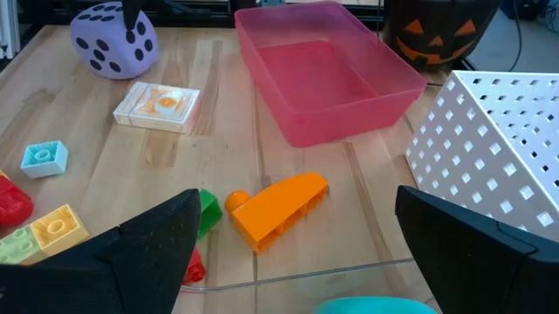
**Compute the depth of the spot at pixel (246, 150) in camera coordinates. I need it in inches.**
14

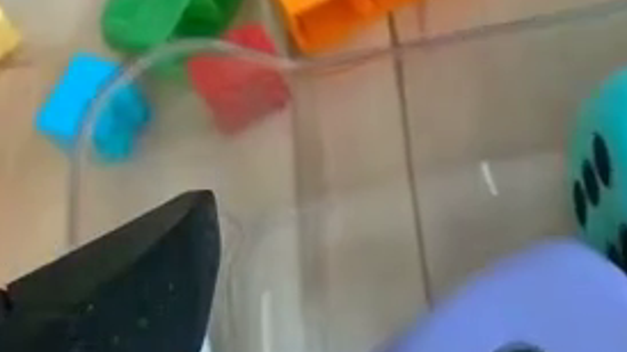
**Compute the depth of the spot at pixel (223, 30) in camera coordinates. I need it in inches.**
13

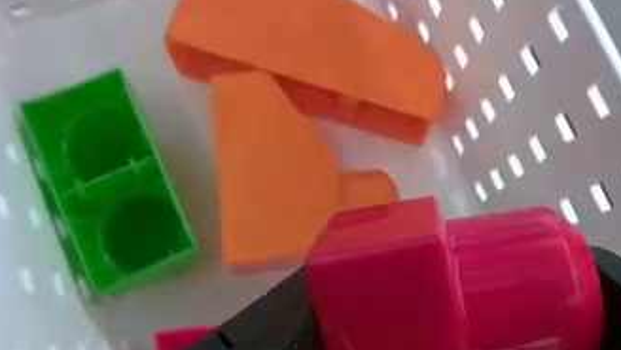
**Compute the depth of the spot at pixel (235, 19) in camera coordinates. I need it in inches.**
9

